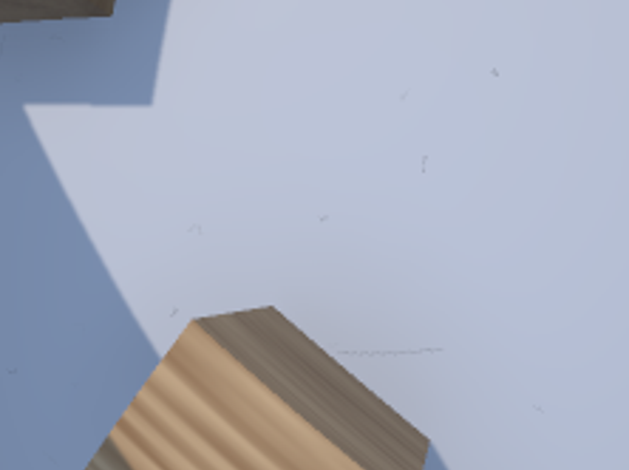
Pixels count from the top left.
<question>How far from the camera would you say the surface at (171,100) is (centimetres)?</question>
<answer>17.1</answer>
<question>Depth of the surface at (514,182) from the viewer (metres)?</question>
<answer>0.151</answer>
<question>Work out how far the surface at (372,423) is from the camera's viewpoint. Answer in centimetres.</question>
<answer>13.3</answer>
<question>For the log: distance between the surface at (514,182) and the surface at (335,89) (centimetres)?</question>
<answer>4.7</answer>
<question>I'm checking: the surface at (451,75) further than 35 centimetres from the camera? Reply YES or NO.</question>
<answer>NO</answer>
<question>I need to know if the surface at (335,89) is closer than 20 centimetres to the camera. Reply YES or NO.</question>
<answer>YES</answer>
